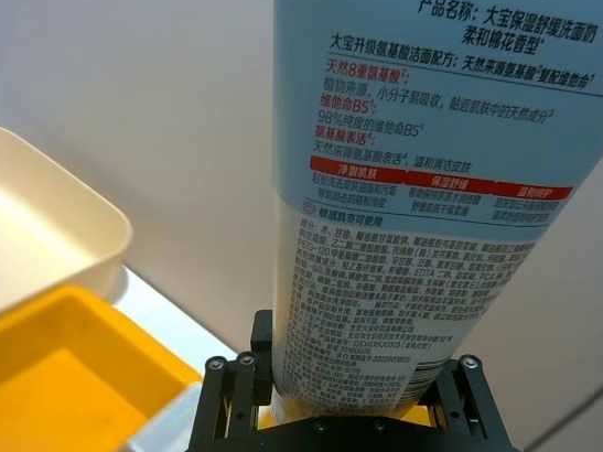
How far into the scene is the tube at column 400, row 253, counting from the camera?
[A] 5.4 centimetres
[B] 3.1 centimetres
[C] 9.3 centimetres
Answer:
[C]
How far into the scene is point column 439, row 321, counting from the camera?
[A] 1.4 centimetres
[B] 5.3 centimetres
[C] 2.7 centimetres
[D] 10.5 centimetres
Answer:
[D]
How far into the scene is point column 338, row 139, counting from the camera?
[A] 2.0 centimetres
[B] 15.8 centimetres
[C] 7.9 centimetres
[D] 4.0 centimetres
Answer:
[C]
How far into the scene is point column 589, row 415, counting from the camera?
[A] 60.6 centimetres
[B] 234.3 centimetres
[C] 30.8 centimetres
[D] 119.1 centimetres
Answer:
[C]
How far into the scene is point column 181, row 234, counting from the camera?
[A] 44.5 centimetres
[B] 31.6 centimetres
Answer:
[A]
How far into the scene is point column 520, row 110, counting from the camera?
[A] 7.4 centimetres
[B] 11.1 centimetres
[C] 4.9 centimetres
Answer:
[A]
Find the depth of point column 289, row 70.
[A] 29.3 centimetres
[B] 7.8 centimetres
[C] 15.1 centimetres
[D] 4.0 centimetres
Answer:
[B]
